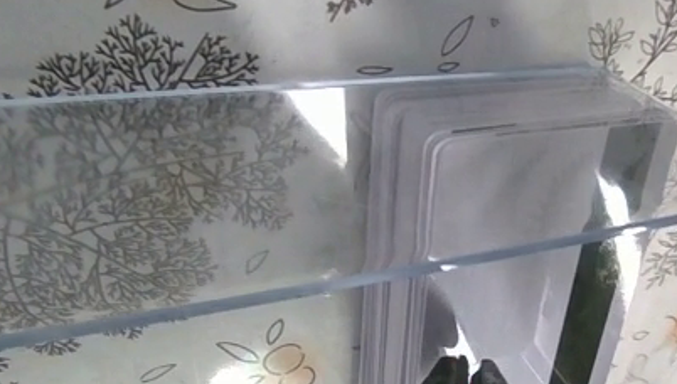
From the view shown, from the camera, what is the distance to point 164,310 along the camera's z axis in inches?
5.94

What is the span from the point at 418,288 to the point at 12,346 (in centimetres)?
7.7

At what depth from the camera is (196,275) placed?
15.5cm

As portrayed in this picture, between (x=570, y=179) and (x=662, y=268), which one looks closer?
(x=570, y=179)

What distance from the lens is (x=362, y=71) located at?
145 mm

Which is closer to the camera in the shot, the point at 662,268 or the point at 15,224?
the point at 15,224

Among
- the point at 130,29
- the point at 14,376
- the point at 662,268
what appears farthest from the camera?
the point at 662,268

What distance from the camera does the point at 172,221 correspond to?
5.81 inches

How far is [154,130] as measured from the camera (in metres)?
0.138

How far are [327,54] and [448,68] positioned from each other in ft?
0.083

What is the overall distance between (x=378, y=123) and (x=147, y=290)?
0.187 feet

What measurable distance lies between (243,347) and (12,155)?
6.2 centimetres

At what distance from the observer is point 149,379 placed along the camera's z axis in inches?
6.41

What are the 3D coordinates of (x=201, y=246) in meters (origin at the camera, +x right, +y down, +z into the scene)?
(-0.027, 0.011, 0.152)

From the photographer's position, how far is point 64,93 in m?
0.132

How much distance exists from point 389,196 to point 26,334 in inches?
2.89

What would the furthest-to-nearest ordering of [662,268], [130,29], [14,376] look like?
[662,268], [14,376], [130,29]

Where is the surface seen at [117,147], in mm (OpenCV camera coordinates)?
(-38, -7, 138)

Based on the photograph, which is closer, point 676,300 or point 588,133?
point 588,133

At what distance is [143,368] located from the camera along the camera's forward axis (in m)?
0.161

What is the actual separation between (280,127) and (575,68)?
0.217ft

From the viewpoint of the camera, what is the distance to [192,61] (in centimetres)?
13.5

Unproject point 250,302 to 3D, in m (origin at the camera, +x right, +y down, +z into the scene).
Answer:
(-0.018, 0.023, 0.156)
